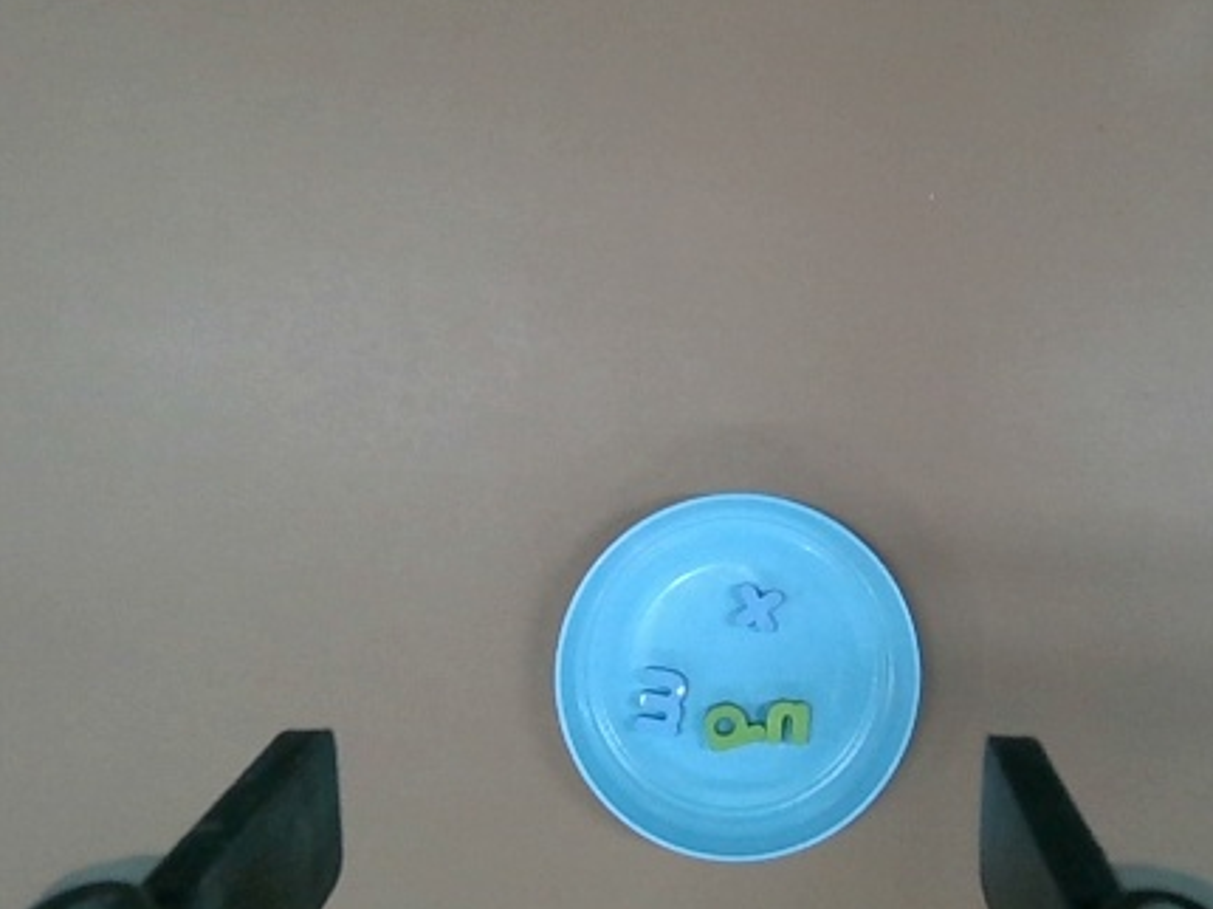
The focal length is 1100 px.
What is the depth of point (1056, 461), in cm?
63.7
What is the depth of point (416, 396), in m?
0.626
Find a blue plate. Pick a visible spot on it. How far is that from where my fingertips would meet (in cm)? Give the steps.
Where the fingertips would meet: pixel (659, 798), depth ≈ 16.4 cm
Blue plate: pixel (740, 647), depth ≈ 61.8 cm
Forward = object depth − fingertip depth = 61.8 − 16.4 = 45.4 cm
Right of the fingertips ≈ 1.7 cm
Down from the fingertips ≈ 8.6 cm
Total distance = √(forward² + right² + down²) = √(45.4² + 1.7² + 8.6²) = 46.2 cm
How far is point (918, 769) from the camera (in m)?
0.623
